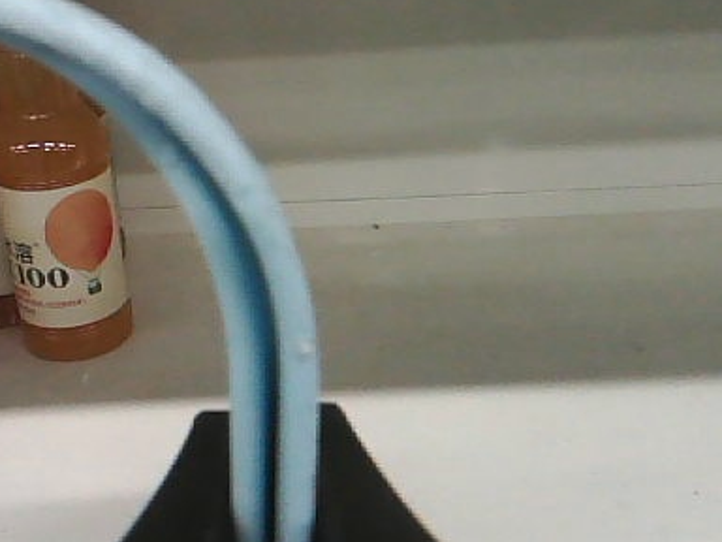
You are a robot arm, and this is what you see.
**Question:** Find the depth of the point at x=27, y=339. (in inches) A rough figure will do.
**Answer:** I'd say 20 in.

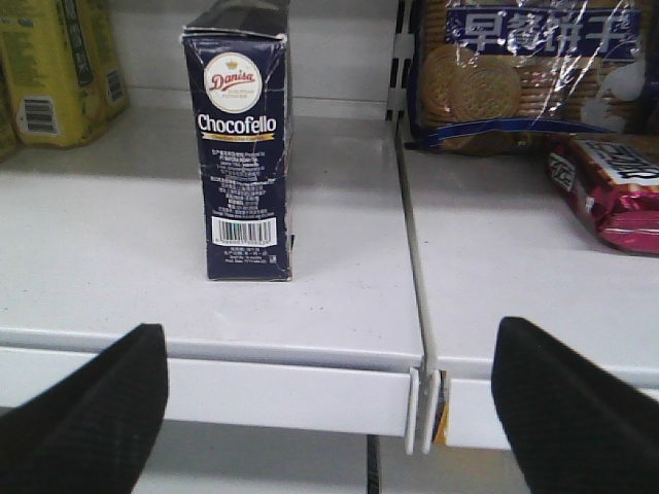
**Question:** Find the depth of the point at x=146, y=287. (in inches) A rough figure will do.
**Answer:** I'd say 10 in.

